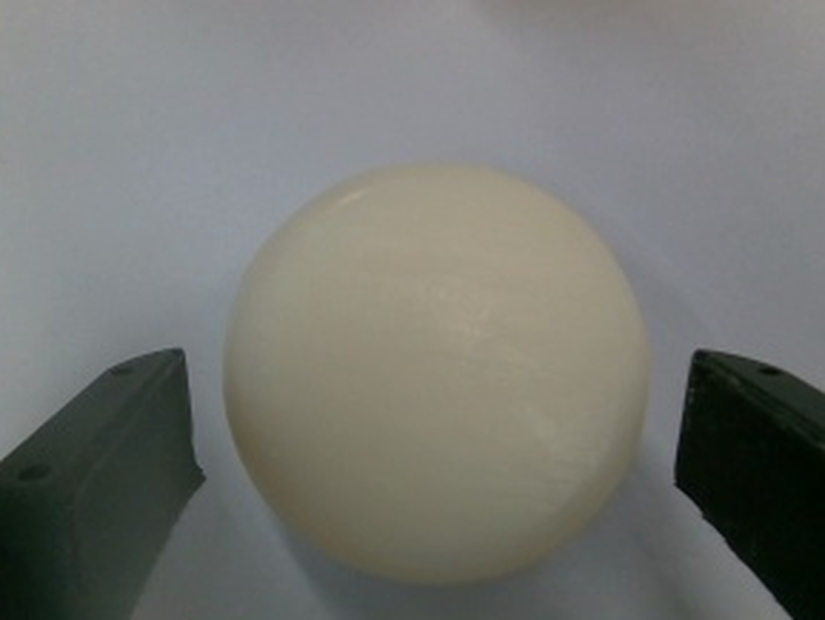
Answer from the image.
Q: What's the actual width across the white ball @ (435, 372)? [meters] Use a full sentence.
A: Measured across, the white ball @ (435, 372) comes to 0.064m.
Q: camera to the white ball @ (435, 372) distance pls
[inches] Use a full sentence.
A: In this image, the depth of the white ball @ (435, 372) is roughly 3.5in.
